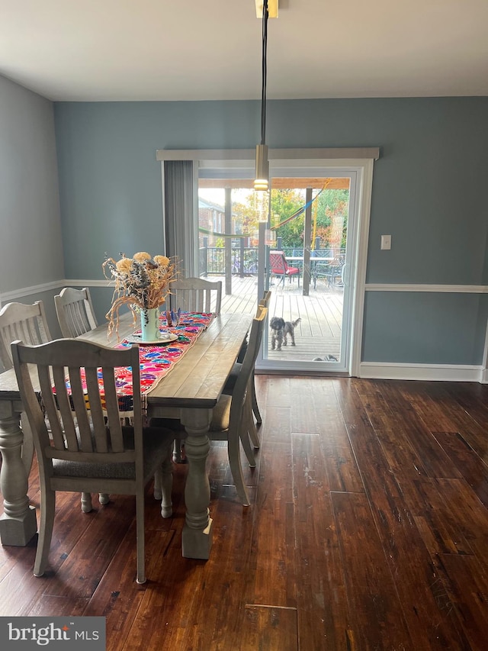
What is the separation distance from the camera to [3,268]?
3459 millimetres

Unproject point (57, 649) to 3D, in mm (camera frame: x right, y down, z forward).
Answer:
(-636, 1103, 1518)

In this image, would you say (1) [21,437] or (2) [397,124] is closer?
(1) [21,437]

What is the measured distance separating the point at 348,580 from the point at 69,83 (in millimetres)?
3939

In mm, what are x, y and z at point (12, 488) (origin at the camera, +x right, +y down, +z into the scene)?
(-1018, 715, 1957)

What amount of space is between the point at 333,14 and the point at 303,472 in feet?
8.47

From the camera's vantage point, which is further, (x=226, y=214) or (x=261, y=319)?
(x=226, y=214)

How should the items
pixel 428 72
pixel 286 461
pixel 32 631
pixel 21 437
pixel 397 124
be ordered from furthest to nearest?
pixel 397 124
pixel 428 72
pixel 286 461
pixel 21 437
pixel 32 631

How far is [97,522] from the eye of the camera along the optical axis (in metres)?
2.17

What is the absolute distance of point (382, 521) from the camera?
2191 millimetres

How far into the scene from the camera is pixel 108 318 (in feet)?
8.73

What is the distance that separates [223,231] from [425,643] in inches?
138

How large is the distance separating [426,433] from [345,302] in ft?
5.16

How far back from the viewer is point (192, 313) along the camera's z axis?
3.39m

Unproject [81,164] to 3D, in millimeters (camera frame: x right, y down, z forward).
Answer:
(-1524, -1513, 4184)

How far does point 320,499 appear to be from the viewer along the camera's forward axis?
7.75 ft

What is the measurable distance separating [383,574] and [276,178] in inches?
132

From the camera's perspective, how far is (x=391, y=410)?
3.56 metres

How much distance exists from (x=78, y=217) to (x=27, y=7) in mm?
2042

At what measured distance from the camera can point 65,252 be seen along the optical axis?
4.35m

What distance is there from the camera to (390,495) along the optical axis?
7.90 ft

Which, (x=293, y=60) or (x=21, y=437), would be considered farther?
(x=293, y=60)

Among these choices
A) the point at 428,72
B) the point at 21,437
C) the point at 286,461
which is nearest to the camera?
the point at 21,437
